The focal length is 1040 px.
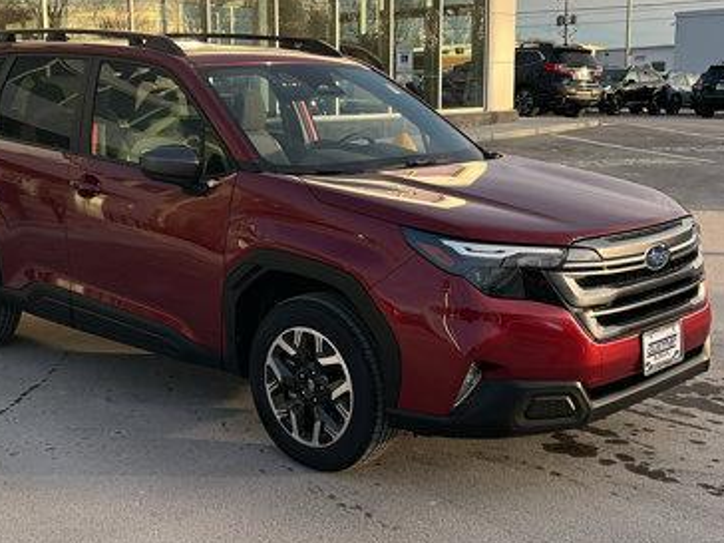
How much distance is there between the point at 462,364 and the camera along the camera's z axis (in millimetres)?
3744

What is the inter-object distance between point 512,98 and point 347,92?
724 inches

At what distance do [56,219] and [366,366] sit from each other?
6.85 feet

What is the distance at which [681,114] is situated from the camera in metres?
33.3

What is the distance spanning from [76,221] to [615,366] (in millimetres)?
2684

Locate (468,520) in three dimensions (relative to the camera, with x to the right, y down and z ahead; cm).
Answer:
(39, 92, 390)

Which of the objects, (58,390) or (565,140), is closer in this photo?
(58,390)

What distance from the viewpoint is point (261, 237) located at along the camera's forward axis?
425 centimetres

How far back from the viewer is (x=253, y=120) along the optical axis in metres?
4.64

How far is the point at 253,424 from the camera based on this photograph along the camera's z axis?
4.85 m

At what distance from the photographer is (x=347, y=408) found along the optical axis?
4.09 meters

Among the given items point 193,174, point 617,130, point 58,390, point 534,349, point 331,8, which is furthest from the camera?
point 617,130

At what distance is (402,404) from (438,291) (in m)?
0.47

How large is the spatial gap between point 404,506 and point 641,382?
3.44 feet

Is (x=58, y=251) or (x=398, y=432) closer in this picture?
(x=398, y=432)

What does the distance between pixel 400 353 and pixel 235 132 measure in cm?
133

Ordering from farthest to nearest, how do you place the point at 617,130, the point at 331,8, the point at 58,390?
1. the point at 617,130
2. the point at 331,8
3. the point at 58,390

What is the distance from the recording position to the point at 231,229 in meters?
4.38

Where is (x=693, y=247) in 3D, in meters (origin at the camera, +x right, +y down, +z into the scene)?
(1.42, -0.10, 4.52)

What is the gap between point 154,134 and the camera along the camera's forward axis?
15.8 feet

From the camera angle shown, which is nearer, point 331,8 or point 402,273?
point 402,273

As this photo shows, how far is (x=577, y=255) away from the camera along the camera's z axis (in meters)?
3.86

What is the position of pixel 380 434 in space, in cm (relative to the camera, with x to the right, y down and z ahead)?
(7, 63, 405)
